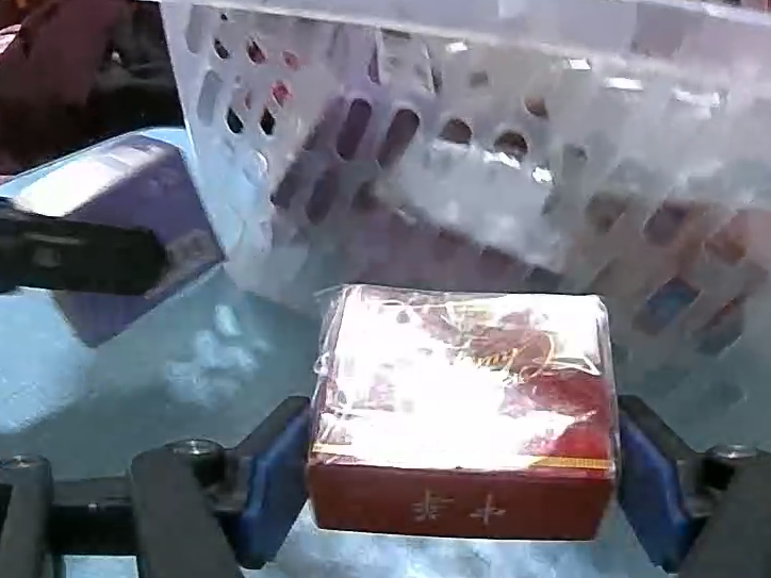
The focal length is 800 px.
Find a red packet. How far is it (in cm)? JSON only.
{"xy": [463, 414], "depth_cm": 12.2}
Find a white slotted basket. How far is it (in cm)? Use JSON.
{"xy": [700, 135], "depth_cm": 16.9}
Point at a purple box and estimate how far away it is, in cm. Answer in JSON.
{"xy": [138, 179], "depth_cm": 20.5}
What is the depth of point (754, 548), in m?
0.073
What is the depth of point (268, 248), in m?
0.277
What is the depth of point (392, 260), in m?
0.243
